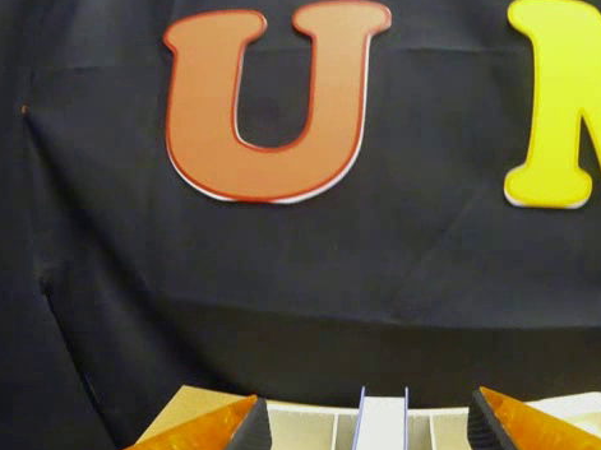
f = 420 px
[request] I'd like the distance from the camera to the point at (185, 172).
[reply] 52.3 centimeters
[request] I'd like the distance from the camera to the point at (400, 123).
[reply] 44.2 centimeters
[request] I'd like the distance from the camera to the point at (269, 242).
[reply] 51.2 centimeters
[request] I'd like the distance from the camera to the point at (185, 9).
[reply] 48.4 centimeters
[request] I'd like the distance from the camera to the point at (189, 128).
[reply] 51.0 centimeters
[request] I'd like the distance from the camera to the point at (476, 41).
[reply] 39.5 centimeters
